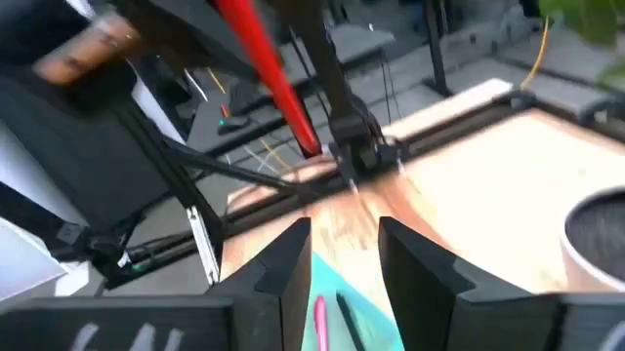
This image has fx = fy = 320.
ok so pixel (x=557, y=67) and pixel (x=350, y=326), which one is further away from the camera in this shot Pixel (x=557, y=67)
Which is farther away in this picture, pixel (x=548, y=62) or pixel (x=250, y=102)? Pixel (x=548, y=62)
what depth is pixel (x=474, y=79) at 278.0 cm
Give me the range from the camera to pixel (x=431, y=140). 70.1 cm
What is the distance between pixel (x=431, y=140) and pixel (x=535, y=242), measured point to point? 32.1 cm
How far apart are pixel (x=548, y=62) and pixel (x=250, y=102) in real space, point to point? 266.6 cm
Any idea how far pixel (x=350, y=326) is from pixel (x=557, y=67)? 294.3 cm
